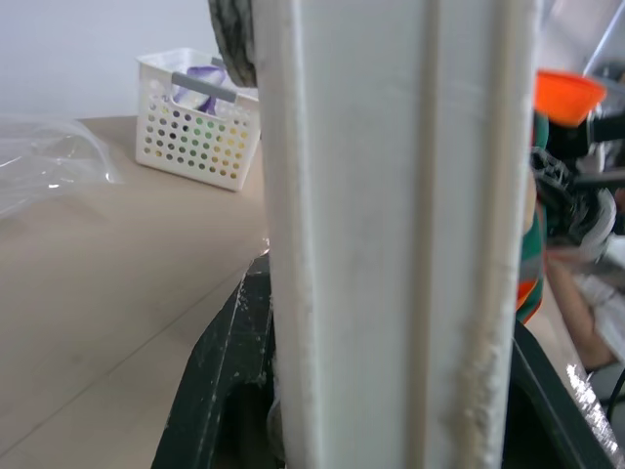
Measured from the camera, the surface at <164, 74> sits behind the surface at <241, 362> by 41.4 cm.
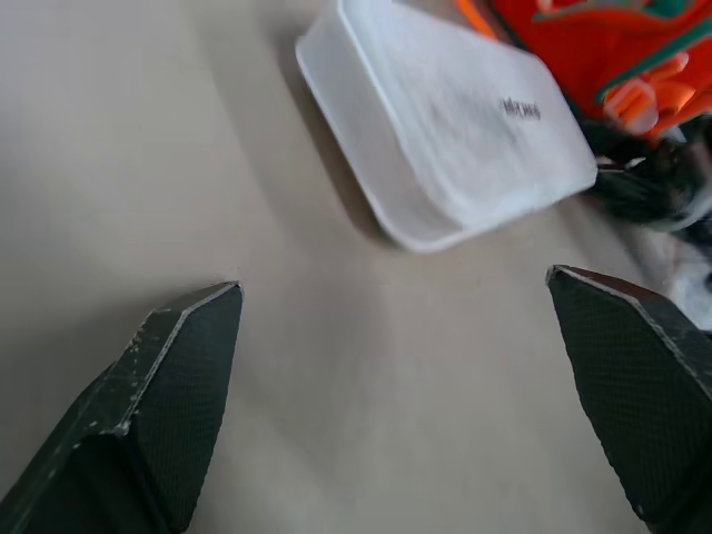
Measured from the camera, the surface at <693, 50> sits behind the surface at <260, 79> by 11.3 cm.
